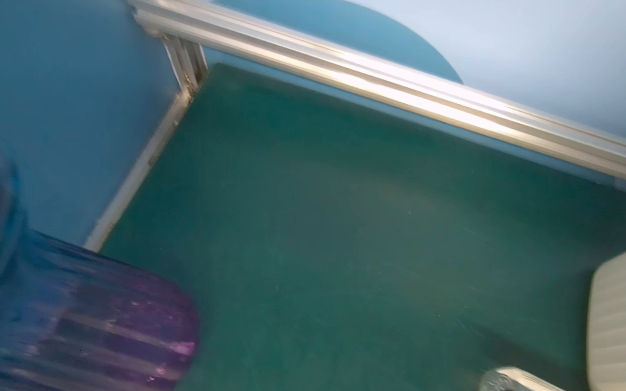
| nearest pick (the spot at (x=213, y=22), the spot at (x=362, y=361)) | the spot at (x=362, y=361) |
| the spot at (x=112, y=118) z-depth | 34.7cm |
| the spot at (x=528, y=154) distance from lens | 39.9cm |
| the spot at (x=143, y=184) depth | 34.9cm |
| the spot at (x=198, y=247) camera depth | 31.7cm |
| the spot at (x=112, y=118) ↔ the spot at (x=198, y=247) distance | 15.6cm |
